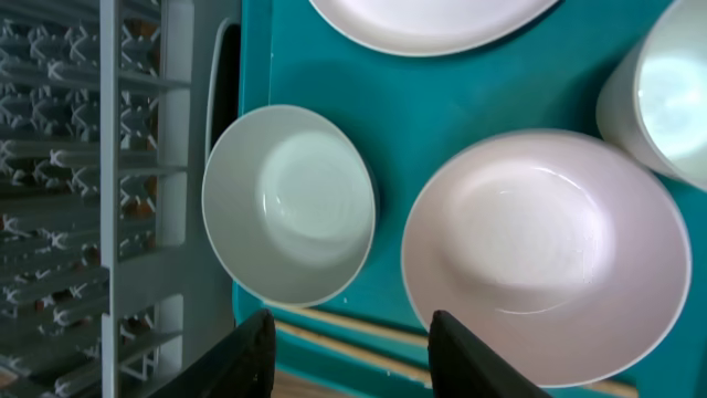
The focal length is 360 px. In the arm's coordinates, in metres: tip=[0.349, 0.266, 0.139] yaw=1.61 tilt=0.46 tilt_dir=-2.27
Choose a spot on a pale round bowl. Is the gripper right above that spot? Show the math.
Pale round bowl: at (546, 243)
Spot straight below the gripper: (418, 238)
Gap right in the picture ~ 0.067 m
Gap up in the picture ~ -0.004 m
Picture right, in the arm's axes = (cos(yaw), sin(yaw)) = (cos(1.61), sin(1.61)) = (-0.039, 0.999)
Picture up, in the arm's axes = (-sin(yaw), cos(yaw)) = (-0.999, -0.039)
Move = gap right * picture right + gap up * picture up = 0.067 * (-0.039, 0.999) + (-0.004) * (-0.999, -0.039) = (0.001, 0.067) m
Goal = tip + move = (0.349, 0.266) + (0.001, 0.067) = (0.350, 0.333) m
Length of the move = sqrt(0.001**2 + 0.067**2) = 0.067 m
Lined up (within 0.02 m)? 0.067 >= 0.02, so no
